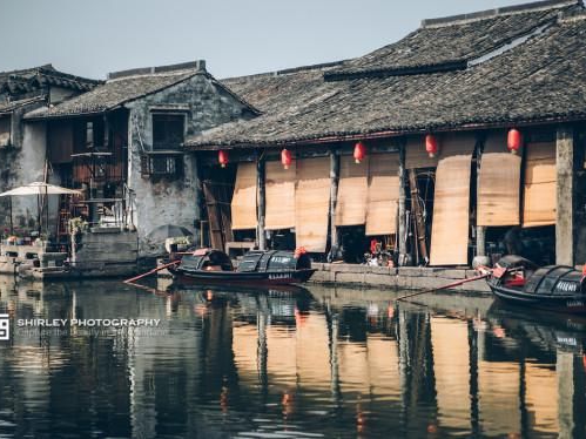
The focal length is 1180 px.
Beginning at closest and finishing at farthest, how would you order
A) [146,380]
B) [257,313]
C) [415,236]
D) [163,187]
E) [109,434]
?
[109,434]
[146,380]
[257,313]
[415,236]
[163,187]

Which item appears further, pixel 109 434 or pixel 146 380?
pixel 146 380

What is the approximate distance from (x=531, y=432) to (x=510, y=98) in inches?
792

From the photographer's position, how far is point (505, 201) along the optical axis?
1401 inches

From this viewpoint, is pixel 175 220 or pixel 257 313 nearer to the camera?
pixel 257 313

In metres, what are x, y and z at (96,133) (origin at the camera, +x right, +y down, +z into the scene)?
(-7.94, -3.50, 47.78)

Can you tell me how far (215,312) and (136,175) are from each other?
1443 cm

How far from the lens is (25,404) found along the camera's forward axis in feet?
64.2

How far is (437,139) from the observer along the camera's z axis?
37265 millimetres

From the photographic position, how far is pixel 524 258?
33.1 metres

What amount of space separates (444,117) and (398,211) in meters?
4.03

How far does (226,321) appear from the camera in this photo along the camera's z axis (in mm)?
30662

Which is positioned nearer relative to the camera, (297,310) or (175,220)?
(297,310)

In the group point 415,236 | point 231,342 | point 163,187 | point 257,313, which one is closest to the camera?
point 231,342

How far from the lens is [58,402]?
19779 mm

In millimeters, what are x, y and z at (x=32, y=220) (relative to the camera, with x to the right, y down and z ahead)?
(-10730, 24, 48589)

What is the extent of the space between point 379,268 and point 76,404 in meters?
20.5

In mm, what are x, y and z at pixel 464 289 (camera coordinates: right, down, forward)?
(5301, 2160, 36350)

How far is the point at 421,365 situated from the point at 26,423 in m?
8.29

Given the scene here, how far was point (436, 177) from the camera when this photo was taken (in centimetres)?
3761

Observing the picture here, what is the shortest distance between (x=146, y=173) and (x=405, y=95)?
11.1 metres

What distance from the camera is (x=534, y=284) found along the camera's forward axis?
3076 centimetres

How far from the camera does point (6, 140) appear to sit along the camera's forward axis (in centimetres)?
4932
